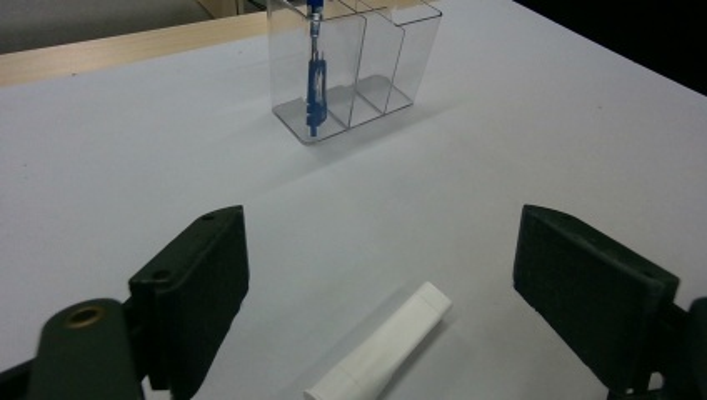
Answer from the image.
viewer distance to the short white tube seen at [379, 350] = 175 mm.
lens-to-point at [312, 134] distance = 287 mm.
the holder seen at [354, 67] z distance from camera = 261 mm.
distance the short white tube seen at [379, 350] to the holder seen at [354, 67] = 190 mm.
